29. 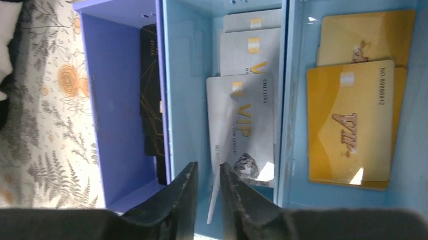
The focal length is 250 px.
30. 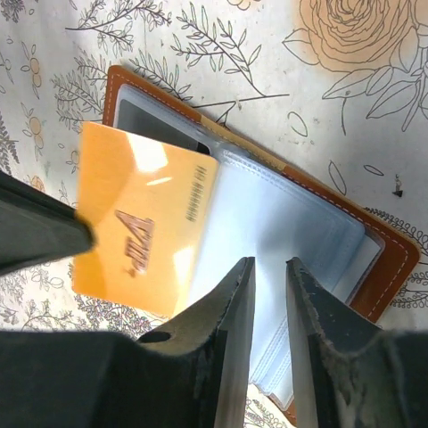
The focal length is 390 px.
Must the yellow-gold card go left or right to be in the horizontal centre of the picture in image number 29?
left

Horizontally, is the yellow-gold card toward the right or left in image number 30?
left

